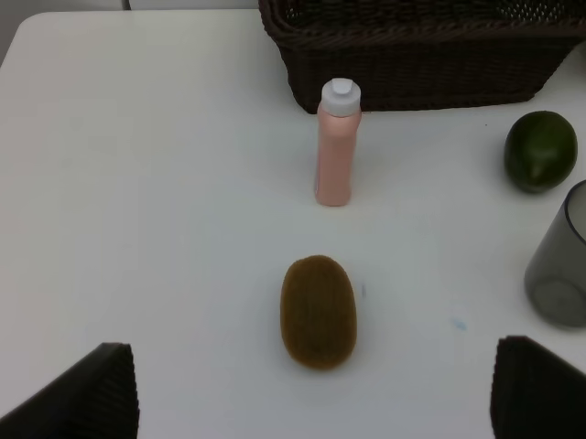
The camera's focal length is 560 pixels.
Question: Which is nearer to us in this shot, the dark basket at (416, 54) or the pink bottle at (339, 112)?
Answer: the pink bottle

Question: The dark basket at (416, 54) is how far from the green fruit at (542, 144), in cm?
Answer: 12.6 cm

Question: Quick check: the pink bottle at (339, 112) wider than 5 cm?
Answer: no

